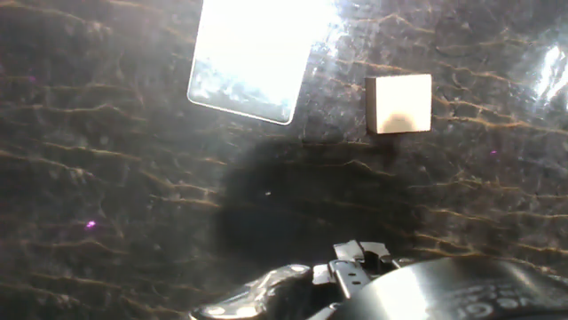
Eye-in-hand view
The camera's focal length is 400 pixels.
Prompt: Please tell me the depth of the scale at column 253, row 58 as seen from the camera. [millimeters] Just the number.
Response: 393

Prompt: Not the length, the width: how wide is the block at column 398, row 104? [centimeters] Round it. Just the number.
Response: 6

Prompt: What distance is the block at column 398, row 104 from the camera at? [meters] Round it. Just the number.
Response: 0.36

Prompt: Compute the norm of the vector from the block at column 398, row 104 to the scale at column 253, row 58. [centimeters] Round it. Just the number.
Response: 15

